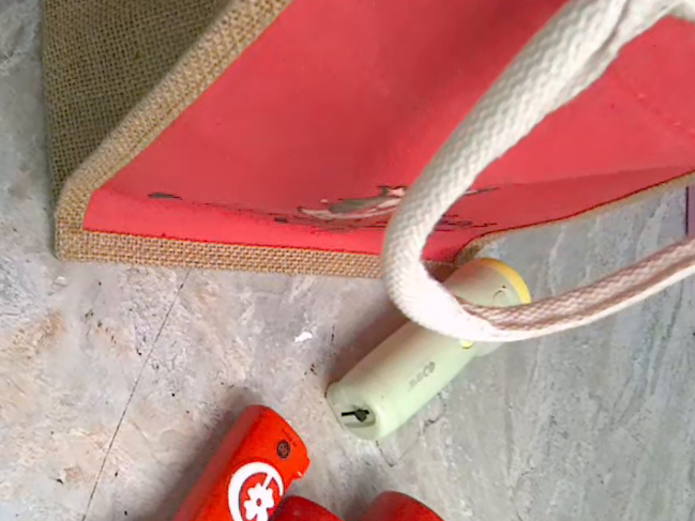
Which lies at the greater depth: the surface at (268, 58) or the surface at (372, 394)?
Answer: surface at (372, 394)
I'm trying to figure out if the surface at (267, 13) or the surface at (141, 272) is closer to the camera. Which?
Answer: surface at (267, 13)
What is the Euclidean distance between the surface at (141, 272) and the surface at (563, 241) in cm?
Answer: 30.5
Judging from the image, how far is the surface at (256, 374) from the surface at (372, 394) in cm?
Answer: 5.7
